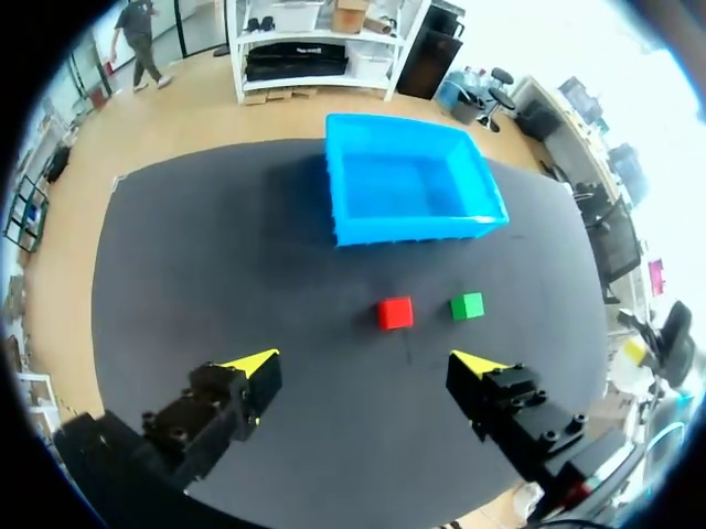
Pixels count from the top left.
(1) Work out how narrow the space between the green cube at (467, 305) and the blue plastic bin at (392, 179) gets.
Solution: ~7 centimeters
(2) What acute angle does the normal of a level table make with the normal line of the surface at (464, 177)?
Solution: ~85 deg
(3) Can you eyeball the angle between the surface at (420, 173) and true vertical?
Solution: ~88 deg
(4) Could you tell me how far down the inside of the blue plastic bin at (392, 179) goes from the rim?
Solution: ~7 centimeters
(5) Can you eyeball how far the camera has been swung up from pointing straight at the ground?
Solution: ~20 deg
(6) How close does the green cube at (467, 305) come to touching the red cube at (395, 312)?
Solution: ~7 centimeters
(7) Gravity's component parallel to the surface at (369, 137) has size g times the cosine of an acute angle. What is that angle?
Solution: ~7 deg
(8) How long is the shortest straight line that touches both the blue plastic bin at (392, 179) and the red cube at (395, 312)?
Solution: ~7 centimeters
